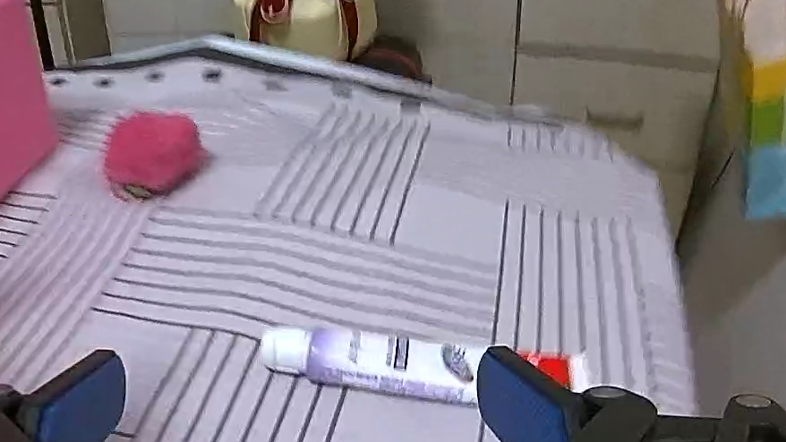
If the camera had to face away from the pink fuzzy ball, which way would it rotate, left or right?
right
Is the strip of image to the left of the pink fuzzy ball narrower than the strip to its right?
yes
